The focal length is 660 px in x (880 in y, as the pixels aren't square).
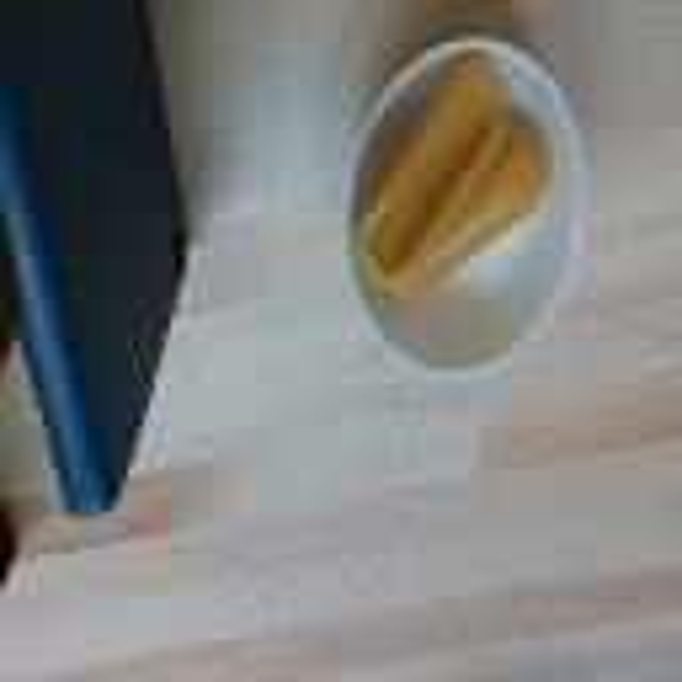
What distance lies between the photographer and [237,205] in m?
0.34

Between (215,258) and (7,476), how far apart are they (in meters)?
0.16

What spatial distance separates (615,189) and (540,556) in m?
0.17

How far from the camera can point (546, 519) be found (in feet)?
1.31

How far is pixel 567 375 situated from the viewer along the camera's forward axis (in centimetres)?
37.0

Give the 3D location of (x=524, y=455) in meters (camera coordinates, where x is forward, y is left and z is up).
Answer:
(0.386, -0.107, -0.051)

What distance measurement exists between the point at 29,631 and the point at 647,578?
1.288 ft

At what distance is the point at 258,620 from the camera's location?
0.42 meters

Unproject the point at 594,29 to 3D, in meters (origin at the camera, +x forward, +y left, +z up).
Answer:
(0.315, -0.120, 0.110)

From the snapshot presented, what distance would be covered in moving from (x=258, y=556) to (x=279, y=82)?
0.21 meters

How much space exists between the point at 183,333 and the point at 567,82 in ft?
0.72

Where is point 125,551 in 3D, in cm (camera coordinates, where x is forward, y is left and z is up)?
(40.7, 13.3, -9.8)

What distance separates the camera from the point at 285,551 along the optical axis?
1.339ft

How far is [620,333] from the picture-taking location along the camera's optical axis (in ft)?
1.19

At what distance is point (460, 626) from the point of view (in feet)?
1.40

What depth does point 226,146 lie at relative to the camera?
1.086 ft

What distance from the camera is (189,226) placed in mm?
344

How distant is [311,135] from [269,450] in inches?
5.50
